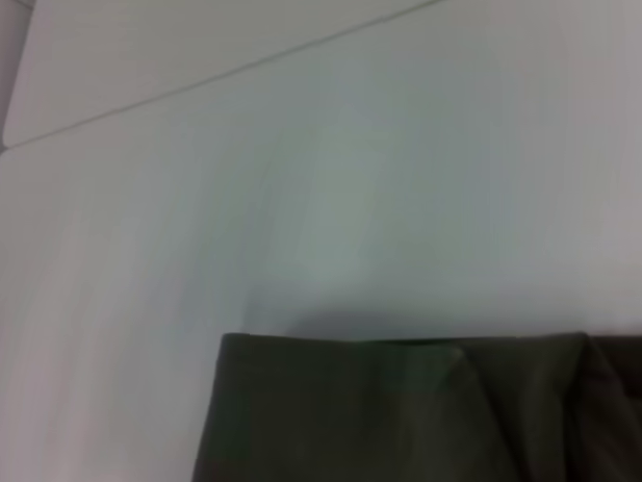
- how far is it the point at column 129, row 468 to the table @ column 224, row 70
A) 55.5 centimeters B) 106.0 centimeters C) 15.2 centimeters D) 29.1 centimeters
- D) 29.1 centimeters
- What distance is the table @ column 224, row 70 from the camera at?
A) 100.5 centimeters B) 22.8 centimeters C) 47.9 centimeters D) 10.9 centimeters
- C) 47.9 centimeters
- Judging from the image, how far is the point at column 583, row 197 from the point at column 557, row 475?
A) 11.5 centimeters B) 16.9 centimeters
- A) 11.5 centimeters
